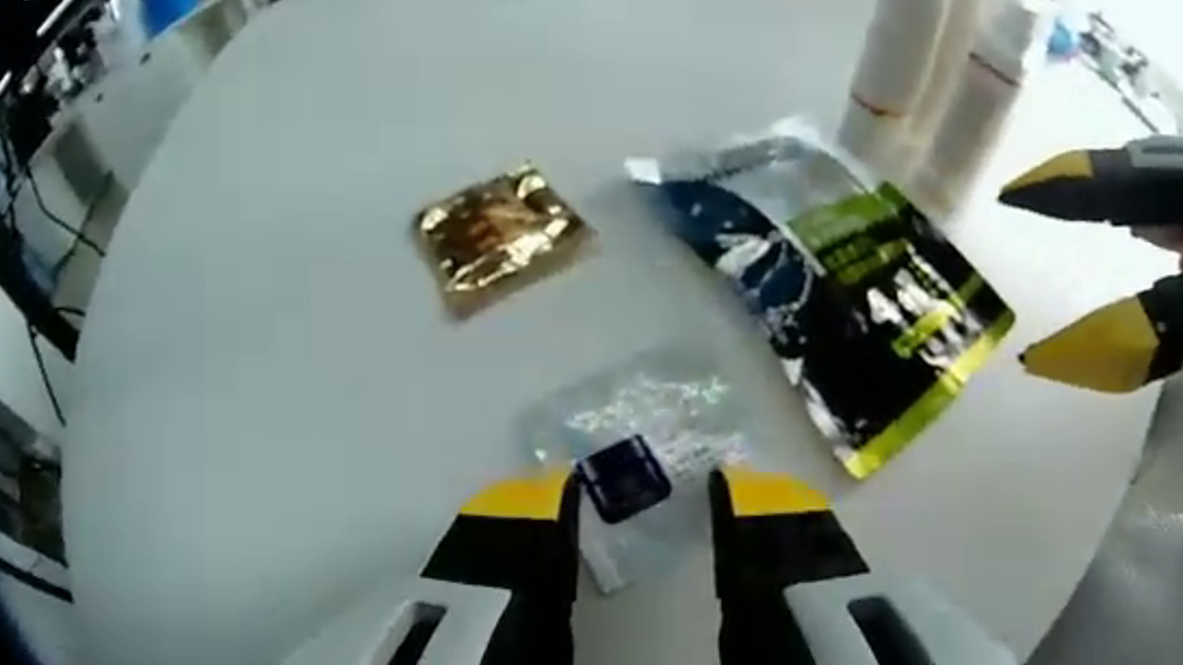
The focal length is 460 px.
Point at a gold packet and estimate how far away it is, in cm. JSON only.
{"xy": [503, 232], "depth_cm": 18.4}
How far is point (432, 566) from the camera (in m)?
0.062
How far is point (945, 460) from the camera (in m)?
0.123
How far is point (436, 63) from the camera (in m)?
0.289
